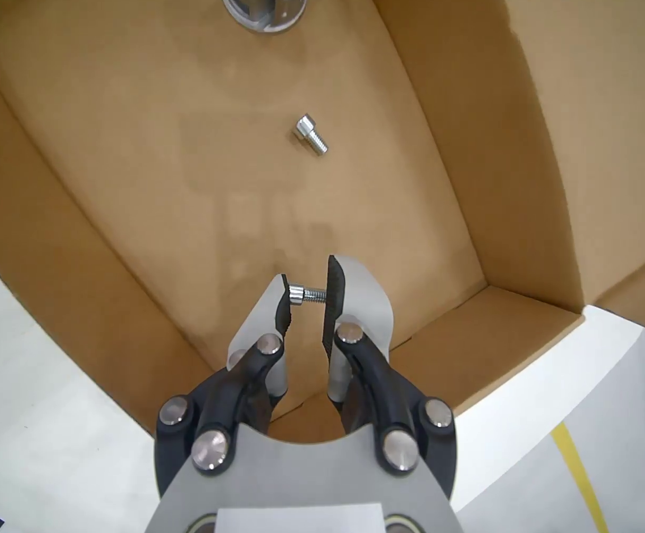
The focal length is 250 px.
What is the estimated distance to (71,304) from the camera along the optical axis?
0.341ft

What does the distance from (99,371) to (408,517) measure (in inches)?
4.81

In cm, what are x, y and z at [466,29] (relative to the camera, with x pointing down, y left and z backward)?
(-11.5, -7.0, -11.3)

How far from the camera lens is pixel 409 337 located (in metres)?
0.199

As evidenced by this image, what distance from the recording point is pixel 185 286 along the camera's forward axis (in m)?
0.158

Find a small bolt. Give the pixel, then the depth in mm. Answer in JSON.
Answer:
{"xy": [299, 294], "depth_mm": 116}

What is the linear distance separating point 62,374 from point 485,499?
6.276 feet

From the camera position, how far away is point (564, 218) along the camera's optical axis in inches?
4.93

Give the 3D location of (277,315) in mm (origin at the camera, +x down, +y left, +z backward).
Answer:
(19, 18, -98)

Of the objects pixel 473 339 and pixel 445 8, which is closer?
pixel 445 8

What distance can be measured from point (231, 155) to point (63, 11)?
12.4 cm

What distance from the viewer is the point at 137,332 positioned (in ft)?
0.428

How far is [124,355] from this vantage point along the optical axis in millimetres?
116

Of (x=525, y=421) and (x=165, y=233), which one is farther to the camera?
(x=525, y=421)

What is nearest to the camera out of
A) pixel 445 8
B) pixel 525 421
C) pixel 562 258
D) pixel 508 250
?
pixel 445 8

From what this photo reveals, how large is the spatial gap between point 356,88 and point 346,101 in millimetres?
11

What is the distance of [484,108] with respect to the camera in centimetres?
13.0

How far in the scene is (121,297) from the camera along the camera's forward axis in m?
0.132
